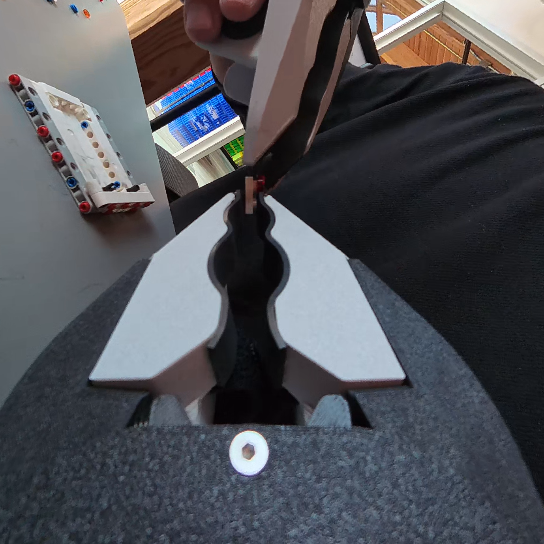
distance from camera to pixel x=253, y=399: 224 millimeters
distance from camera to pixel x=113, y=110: 274 millimeters
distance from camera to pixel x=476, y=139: 276 millimeters
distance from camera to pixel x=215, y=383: 76 millimeters
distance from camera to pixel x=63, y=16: 255 millimeters
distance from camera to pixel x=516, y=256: 219 millimeters
